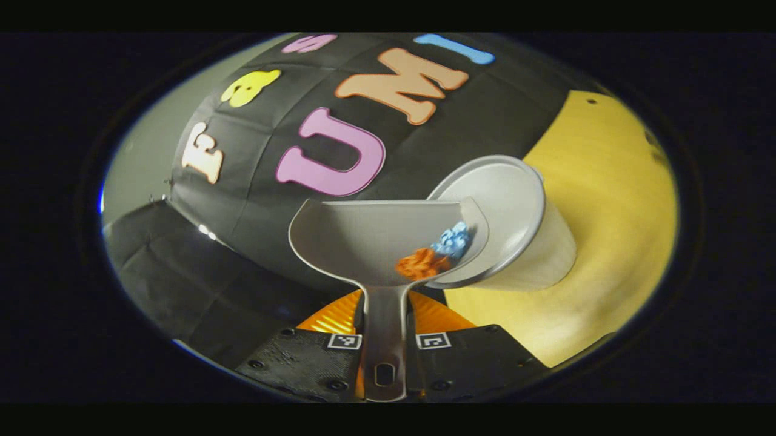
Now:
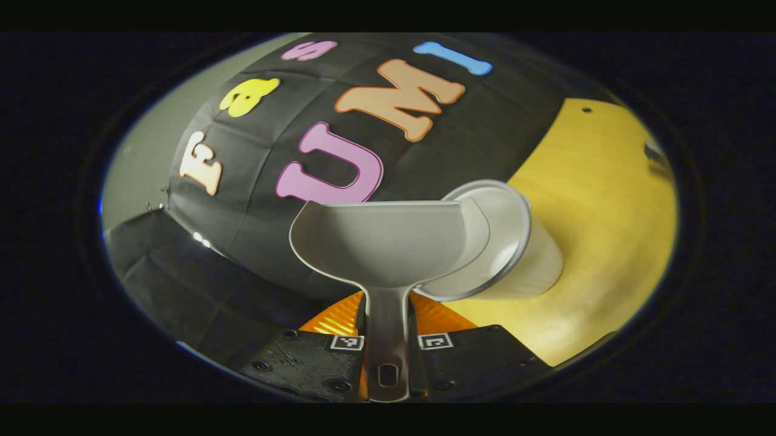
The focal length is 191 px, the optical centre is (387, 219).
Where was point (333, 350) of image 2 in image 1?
on the gripper
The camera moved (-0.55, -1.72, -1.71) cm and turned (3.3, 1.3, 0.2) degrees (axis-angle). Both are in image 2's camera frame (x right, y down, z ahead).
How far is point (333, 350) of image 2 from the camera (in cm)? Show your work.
Match in image 1: it moves with the camera, so can't triangulate
Depth by eye: about 5.8 cm
